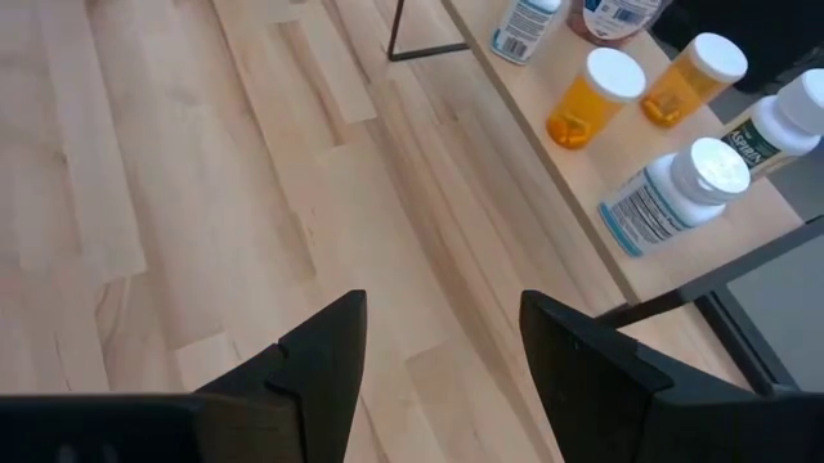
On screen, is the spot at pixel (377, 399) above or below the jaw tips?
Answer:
below
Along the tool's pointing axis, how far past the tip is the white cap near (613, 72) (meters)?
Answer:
0.213
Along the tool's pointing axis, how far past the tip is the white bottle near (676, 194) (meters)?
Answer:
0.153
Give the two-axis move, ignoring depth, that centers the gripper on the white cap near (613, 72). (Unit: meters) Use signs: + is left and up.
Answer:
(-0.131, +0.060)
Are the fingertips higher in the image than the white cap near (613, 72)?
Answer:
no
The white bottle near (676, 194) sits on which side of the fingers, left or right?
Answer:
right
